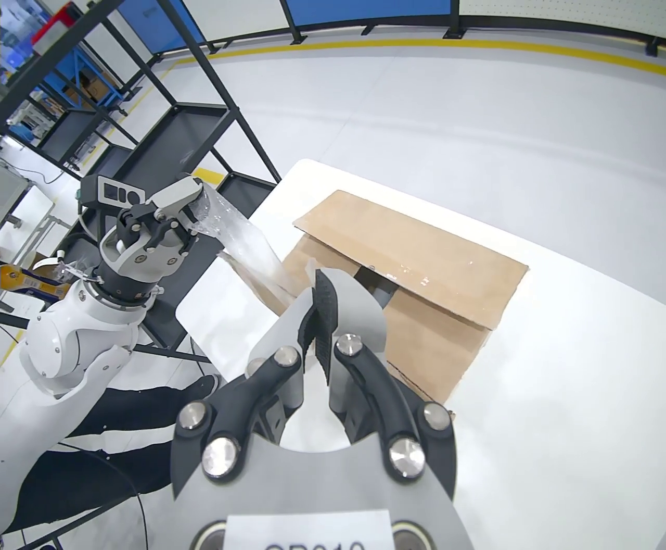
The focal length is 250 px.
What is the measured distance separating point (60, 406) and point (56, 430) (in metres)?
0.047

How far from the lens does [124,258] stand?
9.23 inches

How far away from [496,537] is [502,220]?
1.137 metres

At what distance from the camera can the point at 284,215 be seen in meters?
0.687

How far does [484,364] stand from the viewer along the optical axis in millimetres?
411

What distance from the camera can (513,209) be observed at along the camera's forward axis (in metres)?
1.088

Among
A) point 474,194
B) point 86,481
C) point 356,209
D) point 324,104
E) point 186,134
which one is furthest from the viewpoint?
point 324,104

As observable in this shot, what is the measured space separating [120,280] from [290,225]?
1.469 feet

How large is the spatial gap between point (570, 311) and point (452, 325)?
0.279m

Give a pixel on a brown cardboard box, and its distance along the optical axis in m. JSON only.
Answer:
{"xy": [427, 291], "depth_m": 0.309}

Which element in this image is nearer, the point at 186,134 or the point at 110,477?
the point at 110,477

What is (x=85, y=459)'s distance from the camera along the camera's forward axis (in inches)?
22.97

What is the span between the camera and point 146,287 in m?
0.282

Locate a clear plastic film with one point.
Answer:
(245, 244)

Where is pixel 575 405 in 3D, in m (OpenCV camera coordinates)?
(0.381, 0.188, 0.348)

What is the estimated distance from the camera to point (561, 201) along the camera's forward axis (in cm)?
103.5

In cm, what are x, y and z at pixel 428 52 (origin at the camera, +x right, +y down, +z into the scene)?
(77.0, -166.0, 167.6)

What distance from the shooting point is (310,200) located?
676 mm

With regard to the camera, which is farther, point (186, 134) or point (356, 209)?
point (186, 134)

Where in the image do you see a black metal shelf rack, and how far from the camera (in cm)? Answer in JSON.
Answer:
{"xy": [157, 134], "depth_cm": 83.1}
